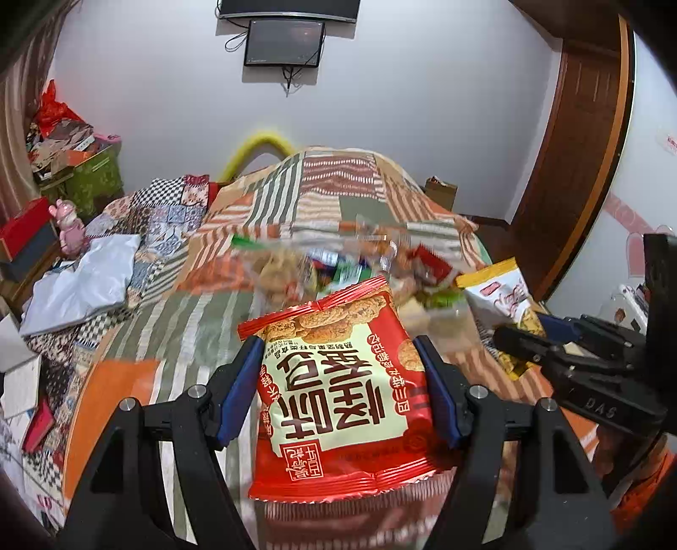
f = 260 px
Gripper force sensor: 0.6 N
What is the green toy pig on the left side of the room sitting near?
The pig-like toy is pink, not green, and it is next to some stacked boxes.
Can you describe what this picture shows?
A black gripper with blue pads holds a packaged snack with Chinese writing above a bed covered in patterned fabric, with more snack packets piled behind it and a second gripper on the right.
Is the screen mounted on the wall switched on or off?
The screen on the wall appears to be switched off.
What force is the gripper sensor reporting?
The gripper force sensor reports 0.6 N.
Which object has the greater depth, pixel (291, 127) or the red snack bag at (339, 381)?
Pixel (291, 127)
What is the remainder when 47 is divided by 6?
The remainder is 5.
